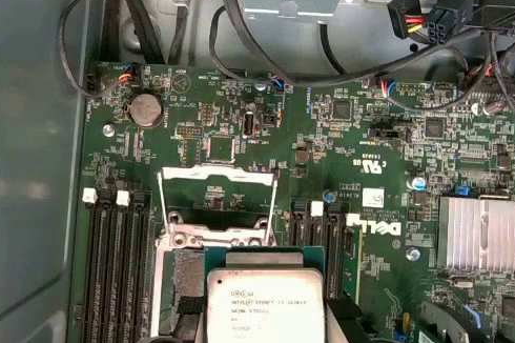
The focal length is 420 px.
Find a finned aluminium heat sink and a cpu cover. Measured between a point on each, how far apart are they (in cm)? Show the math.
Finned aluminium heat sink: pixel (478, 234), depth ≈ 24.3 cm
Cpu cover: pixel (218, 174), depth ≈ 25.9 cm
Offset in the image plane ≈ 15.8 cm
Depth offset = 25.9 − 24.3 = 1.6 cm
Total distance = √(offset in the image plane² + depth offset²) = √(15.8² + 1.6²) = 15.9 cm
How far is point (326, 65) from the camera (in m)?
0.275
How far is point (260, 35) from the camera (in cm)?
27.9
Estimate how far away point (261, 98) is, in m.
0.263
